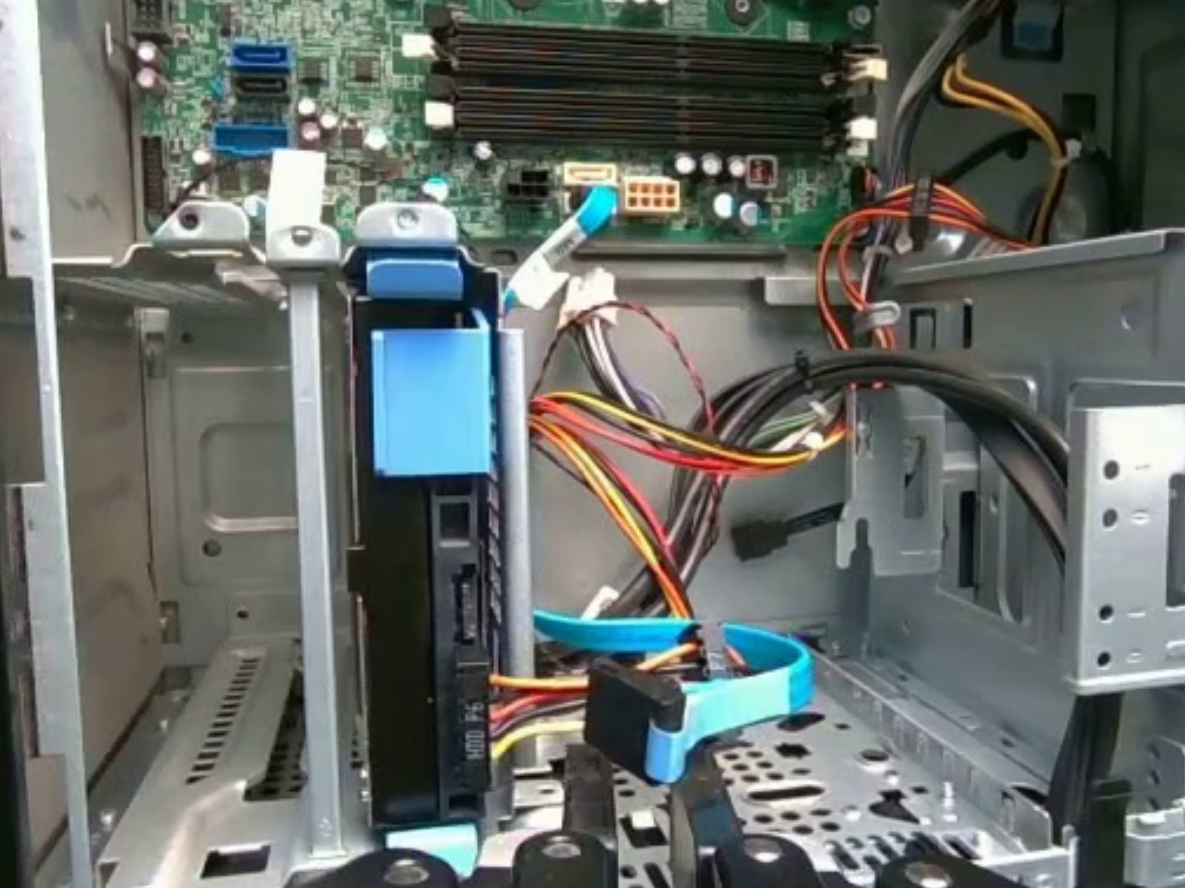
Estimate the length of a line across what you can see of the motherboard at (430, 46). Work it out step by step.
Real span ~ 23.1 cm
Edges: (132, 46), (864, 46)
Span in the image = 864 - 132 = 732 px
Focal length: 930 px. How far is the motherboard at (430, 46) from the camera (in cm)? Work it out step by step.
Depth = focal length * real span / span in the image = 930 * 23.1 / 732 = 29.3 cm
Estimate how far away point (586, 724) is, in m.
0.143
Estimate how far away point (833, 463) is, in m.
0.345
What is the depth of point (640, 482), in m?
0.328
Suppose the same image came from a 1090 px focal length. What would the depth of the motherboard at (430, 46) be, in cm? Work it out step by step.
Depth = focal length * real span / span in the image = 1090 * 23.1 / 732 = 34.4 cm
